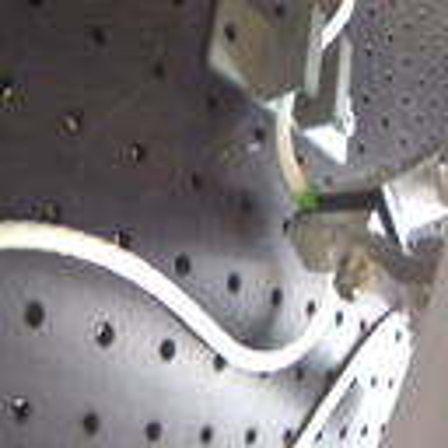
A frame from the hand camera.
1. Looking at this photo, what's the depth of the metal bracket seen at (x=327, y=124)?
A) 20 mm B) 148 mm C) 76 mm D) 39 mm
B) 148 mm
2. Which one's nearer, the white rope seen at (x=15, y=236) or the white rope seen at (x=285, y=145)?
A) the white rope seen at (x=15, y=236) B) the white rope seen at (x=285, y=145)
A) the white rope seen at (x=15, y=236)
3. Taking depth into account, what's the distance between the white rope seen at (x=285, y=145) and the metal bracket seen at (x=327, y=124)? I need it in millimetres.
25 mm
